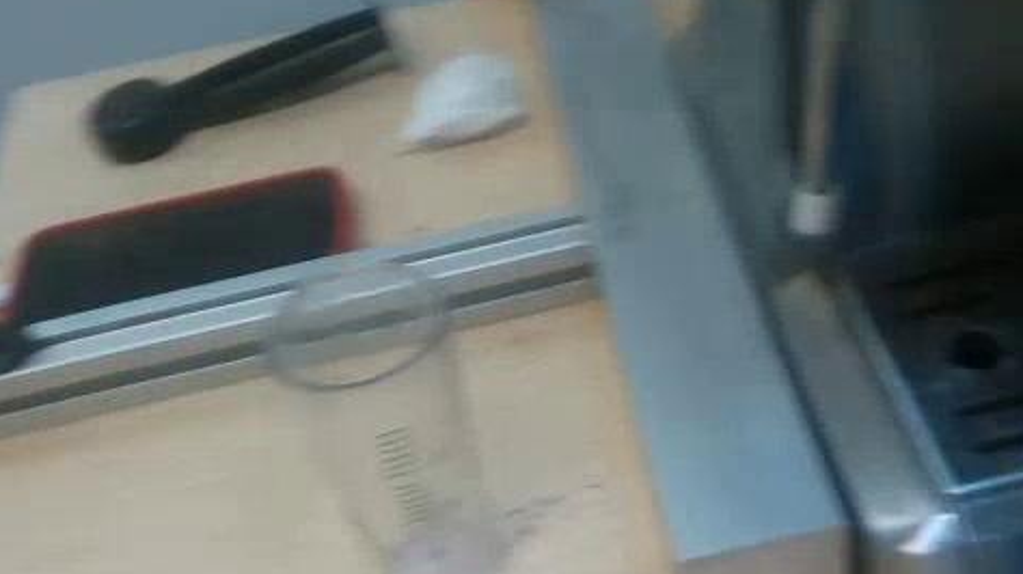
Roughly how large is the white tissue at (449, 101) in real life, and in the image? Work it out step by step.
Real size ≈ 5.4 cm
Edges: (412, 110), (519, 86)
Size in pixels = sqrt((519 - 412)^2 + (110 - 86)^2) = 110 px
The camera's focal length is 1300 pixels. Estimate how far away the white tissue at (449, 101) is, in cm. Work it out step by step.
Distance from the camera = focal length * real size / size in pixels = 1300 * 5.4 / 110 = 63.8 cm
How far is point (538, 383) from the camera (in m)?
0.519
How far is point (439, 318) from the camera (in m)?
0.377
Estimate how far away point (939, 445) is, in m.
0.392
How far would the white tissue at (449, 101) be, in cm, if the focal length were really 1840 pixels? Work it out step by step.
Distance from the camera = focal length * real size / size in pixels = 1840 * 5.4 / 110 = 90.3 cm
